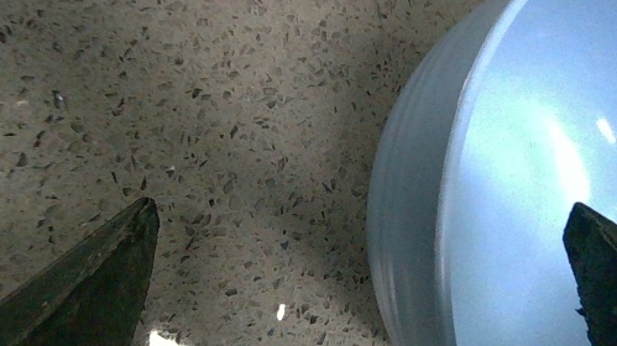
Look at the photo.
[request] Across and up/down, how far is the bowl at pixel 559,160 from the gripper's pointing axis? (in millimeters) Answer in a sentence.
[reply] The sideways and vertical offset from the gripper's axis to the bowl at pixel 559,160 is 80 mm to the right and 32 mm down.
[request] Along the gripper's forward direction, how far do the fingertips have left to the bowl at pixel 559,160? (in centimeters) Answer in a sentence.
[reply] The remaining forward travel before the fingers are even with the bowl at pixel 559,160 is 6.9 cm.
